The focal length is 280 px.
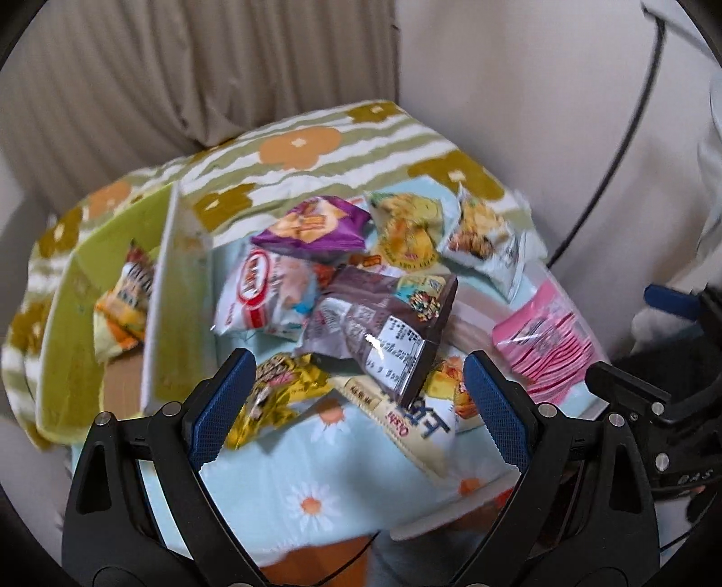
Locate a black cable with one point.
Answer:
(627, 137)

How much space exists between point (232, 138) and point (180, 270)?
1.099 m

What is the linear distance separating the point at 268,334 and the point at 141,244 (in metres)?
0.263

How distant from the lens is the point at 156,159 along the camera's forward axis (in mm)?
1033

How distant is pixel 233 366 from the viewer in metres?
0.094

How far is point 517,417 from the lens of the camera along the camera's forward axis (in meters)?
0.067

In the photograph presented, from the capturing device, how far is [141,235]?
0.323 m

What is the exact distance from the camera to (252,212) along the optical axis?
0.699m

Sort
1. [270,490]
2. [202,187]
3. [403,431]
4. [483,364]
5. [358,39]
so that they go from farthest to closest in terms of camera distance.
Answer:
[358,39] > [202,187] > [270,490] > [403,431] > [483,364]

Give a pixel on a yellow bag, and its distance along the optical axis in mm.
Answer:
(280, 393), 213 mm

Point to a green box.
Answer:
(77, 325)

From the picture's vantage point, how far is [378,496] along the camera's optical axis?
19.1 centimetres

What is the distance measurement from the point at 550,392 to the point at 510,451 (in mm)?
177

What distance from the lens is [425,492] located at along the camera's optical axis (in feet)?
0.616

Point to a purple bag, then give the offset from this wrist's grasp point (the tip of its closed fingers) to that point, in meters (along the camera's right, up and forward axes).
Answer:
(316, 226), offset (-0.049, 0.091, 0.173)

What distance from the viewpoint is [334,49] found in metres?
1.005

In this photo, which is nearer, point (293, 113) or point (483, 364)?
point (483, 364)

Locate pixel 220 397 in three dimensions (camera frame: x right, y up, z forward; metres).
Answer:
(-0.047, -0.040, 0.079)

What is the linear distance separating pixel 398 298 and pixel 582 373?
0.195m

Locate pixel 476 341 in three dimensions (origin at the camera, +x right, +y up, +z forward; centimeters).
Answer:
(11.2, -6.2, 24.8)

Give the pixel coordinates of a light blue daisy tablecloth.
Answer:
[312,501]

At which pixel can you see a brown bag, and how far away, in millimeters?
(384, 325), 186 millimeters

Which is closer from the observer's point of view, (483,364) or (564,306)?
(483,364)
